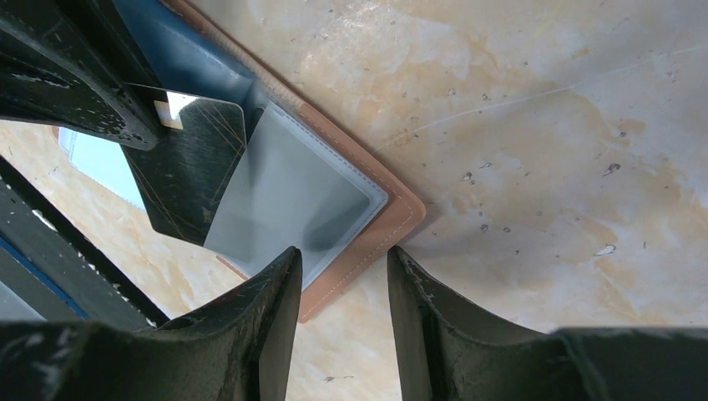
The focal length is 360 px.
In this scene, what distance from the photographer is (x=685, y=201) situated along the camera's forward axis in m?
0.105

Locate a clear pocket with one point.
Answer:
(293, 200)

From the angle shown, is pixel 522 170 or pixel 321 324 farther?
pixel 321 324

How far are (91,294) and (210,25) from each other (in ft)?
0.754

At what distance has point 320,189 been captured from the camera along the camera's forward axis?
135 mm

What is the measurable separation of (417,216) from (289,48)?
0.073 m

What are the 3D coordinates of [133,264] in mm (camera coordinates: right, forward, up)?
(-138, 223, -38)

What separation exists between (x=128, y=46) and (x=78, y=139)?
72 mm

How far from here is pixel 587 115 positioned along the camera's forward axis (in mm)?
102

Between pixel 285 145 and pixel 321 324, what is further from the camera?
pixel 321 324

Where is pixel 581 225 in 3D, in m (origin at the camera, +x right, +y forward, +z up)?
(0.075, 0.118, -0.008)

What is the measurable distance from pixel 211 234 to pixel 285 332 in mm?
78

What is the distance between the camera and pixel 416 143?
0.403 feet

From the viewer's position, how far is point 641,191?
0.352 ft

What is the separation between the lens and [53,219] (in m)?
0.227

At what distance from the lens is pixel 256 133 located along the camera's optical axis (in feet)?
0.436

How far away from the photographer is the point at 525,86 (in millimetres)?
103

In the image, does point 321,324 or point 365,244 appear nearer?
point 365,244
